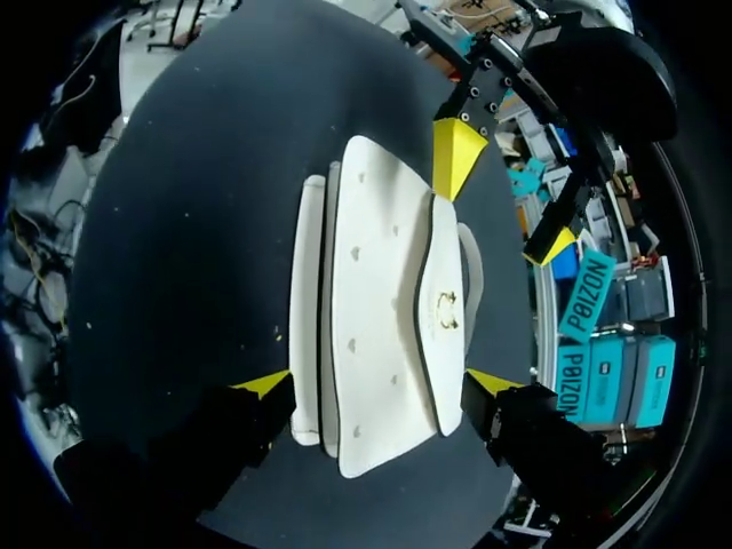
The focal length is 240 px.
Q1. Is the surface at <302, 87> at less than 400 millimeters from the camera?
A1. Yes.

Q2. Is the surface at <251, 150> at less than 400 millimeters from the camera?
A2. Yes.

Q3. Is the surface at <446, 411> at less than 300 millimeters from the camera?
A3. Yes.

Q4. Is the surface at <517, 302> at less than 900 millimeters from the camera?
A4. Yes.

